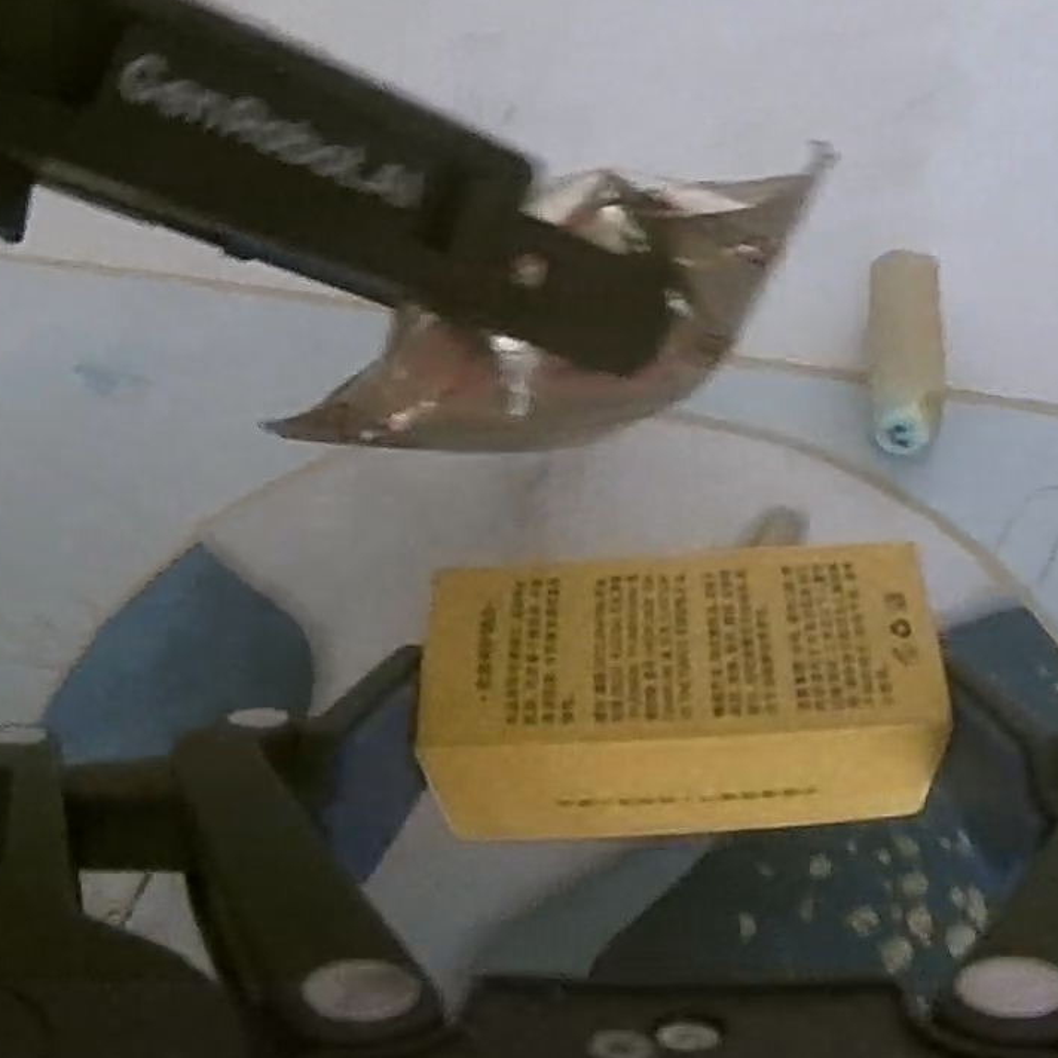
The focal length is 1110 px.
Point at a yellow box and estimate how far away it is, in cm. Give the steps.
Location: (679, 664)
Edges: (416, 713), (943, 673)
Apparent size = sqrt((943 - 416)**2 + (713 - 673)**2) = 529 px
Actual size ~ 5.4 cm
Depth = focal length * actual size / apparent size = 1110 * 5.4 / 529 = 11.3 cm
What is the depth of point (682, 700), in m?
0.108
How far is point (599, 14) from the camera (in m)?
0.377
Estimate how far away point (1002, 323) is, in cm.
26.6
